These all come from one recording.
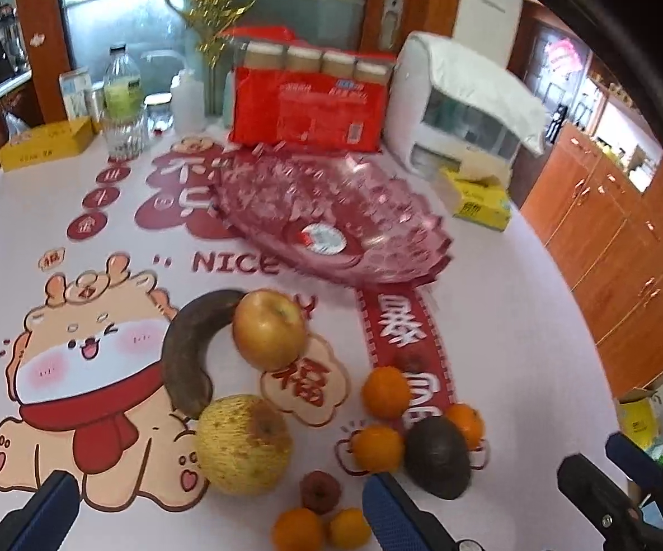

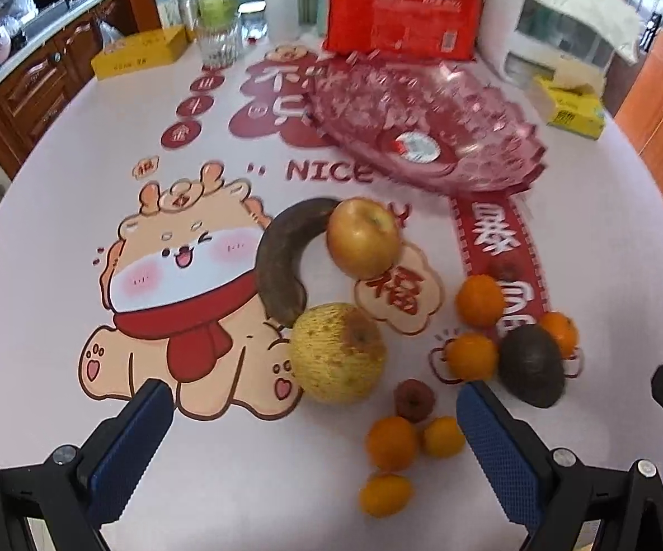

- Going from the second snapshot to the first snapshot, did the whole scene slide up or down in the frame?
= down
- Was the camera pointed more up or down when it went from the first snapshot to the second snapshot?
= down
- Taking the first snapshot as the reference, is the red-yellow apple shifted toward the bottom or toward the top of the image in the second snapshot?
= toward the top
